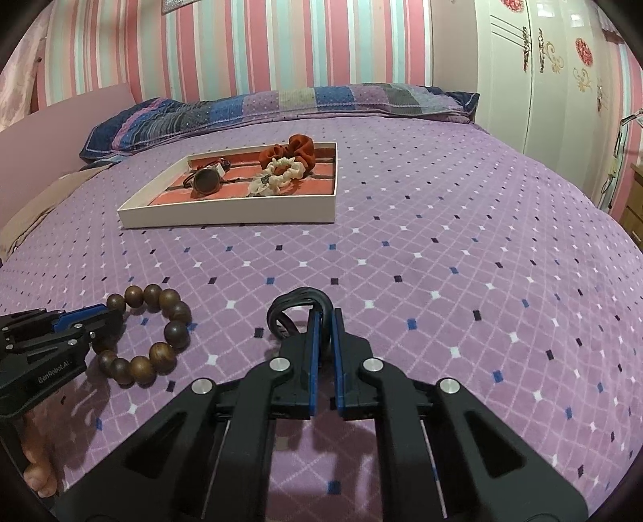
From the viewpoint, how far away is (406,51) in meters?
1.176

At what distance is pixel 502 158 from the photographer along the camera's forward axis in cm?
50.0

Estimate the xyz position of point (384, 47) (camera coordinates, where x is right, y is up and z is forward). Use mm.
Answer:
(428, 1384, 1174)

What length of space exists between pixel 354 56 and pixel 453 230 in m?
1.618

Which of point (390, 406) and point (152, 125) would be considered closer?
point (390, 406)

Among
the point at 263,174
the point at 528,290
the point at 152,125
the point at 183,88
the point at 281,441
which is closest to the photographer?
the point at 281,441

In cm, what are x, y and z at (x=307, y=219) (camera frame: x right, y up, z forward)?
(-1.4, 4.0, 27.4)

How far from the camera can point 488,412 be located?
0.148ft

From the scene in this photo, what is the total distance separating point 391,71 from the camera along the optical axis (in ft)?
4.219

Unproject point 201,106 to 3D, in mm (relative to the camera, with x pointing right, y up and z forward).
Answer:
(-639, 799, 1043)

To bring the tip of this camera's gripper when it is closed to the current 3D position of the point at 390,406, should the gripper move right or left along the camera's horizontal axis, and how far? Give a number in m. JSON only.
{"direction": "right", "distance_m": 0.017}

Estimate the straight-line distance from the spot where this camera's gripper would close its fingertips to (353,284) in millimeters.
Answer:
74

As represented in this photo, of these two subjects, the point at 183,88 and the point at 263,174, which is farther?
the point at 183,88

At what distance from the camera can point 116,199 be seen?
42.3 centimetres

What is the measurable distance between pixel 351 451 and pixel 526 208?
1.333 feet

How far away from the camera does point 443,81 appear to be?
45.10 inches

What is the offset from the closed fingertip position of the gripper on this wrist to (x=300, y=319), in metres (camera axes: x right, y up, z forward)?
(-0.015, -0.007, 0.038)

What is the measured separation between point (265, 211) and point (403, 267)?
0.159 metres

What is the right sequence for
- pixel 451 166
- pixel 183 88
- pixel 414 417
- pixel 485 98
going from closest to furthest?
pixel 414 417 < pixel 451 166 < pixel 485 98 < pixel 183 88

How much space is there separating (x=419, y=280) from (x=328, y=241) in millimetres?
99

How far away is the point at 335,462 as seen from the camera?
0.300 ft

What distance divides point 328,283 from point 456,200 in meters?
0.236

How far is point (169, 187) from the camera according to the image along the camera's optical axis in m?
0.407

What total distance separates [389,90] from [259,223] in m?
1.118

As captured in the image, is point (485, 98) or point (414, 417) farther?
point (485, 98)

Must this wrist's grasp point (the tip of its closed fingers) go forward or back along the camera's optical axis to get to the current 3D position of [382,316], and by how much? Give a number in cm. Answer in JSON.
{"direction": "forward", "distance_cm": 3.8}

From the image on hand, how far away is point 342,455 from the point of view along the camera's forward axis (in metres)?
0.094
